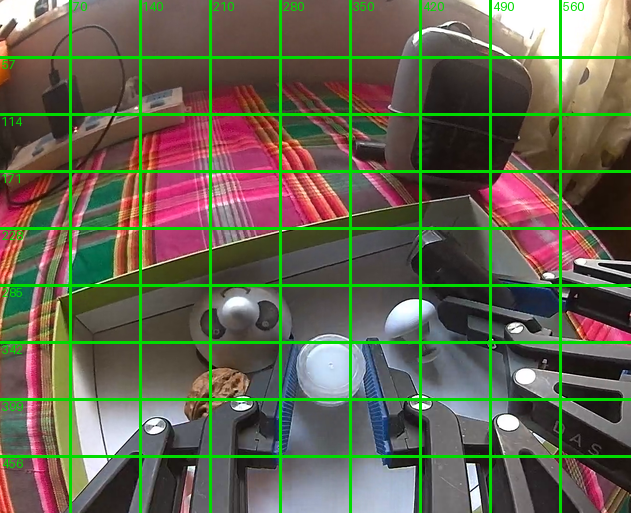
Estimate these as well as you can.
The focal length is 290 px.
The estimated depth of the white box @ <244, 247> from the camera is 12.6 cm.
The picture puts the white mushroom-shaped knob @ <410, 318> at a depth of 12.2 cm.
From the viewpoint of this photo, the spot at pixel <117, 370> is 10.9 cm away.
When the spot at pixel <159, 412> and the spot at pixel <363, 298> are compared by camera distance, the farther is the spot at pixel <363, 298>.
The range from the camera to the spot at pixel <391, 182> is 22.8 cm.
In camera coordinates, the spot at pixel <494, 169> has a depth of 20.7 cm.
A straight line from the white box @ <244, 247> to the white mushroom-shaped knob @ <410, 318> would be 8.0 cm long.
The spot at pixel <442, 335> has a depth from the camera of 14.0 cm.
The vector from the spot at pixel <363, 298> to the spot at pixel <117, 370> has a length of 13.3 cm.
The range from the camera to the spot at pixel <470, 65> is 14.7 cm.
